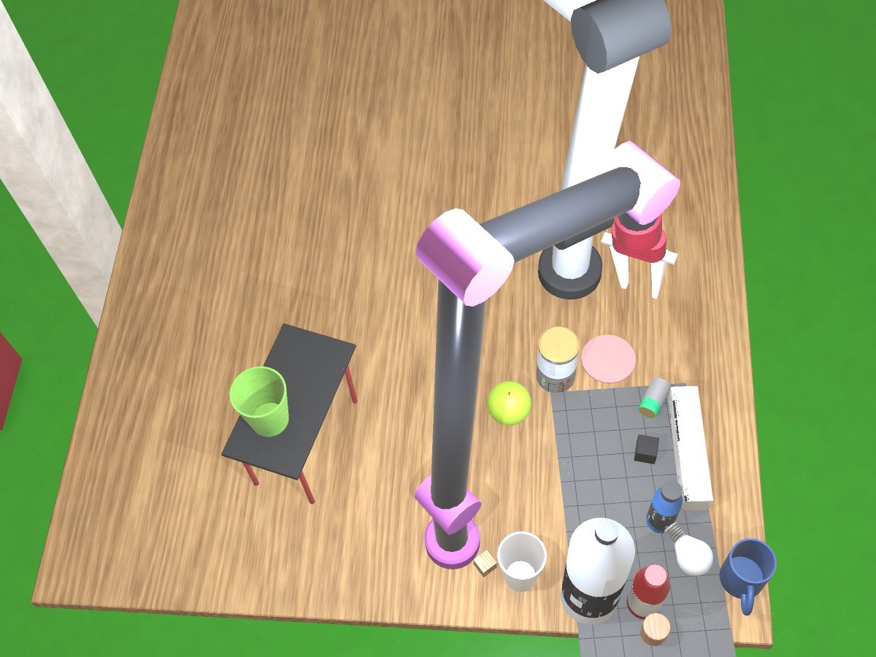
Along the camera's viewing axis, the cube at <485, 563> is 170 centimeters out.
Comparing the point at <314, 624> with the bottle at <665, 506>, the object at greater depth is the point at <314, 624>.
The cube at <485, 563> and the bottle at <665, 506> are 29 centimeters apart.
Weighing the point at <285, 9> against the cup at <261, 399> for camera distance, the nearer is the cup at <261, 399>.
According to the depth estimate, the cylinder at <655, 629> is 163 centimeters from the camera.
